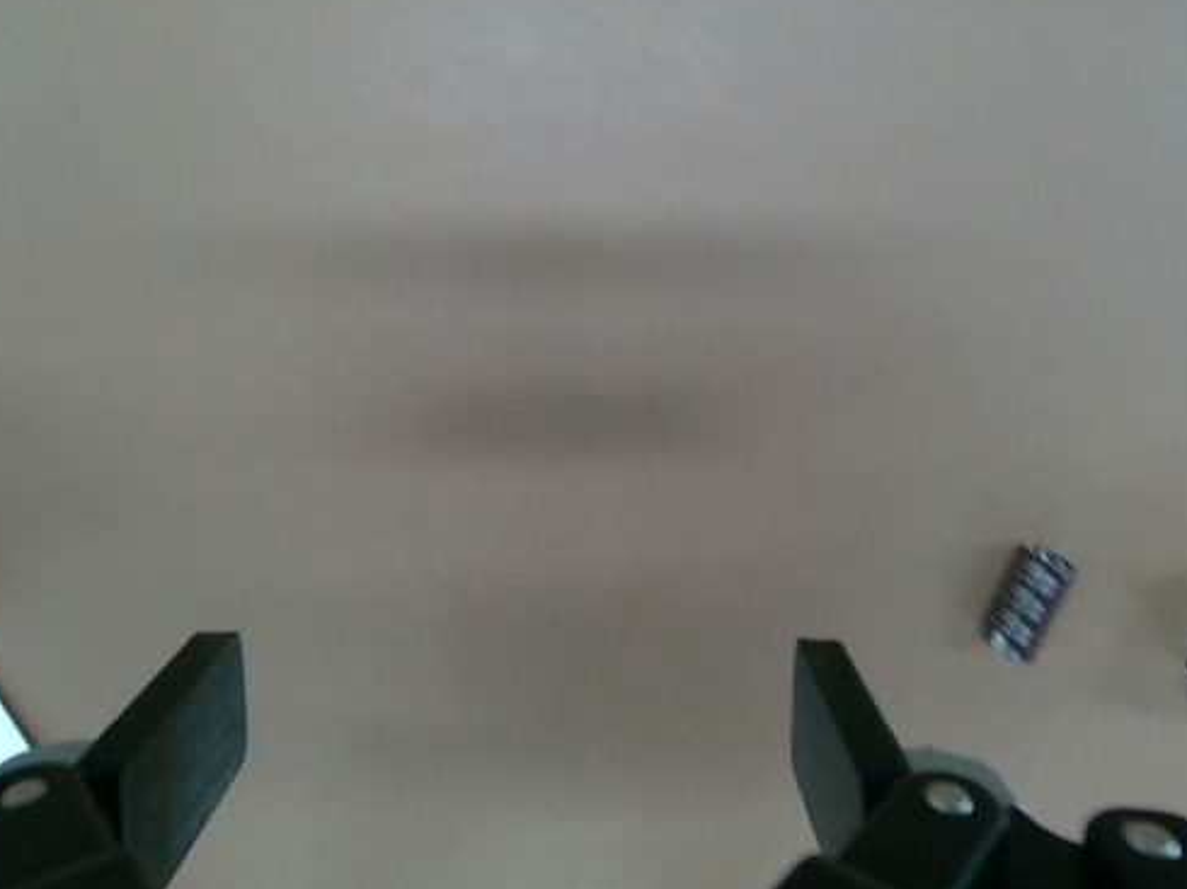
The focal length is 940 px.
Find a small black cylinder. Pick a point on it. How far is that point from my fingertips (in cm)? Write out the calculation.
Where the fingertips would meet: at (528, 662), depth ≈ 16.4 cm
Small black cylinder: at (1038, 577), depth ≈ 53.3 cm
Forward = object depth − fingertip depth = 53.3 − 16.4 = 36.9 cm
Right of the fingertips ≈ 26.7 cm
Down from the fingertips ≈ 8.7 cm
Total distance = √(forward² + right² + down²) = √(36.9² + 26.7² + 8.7²) = 46.4 cm
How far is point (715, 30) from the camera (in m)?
0.490
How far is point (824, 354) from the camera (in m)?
0.527
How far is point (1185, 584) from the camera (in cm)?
55.9
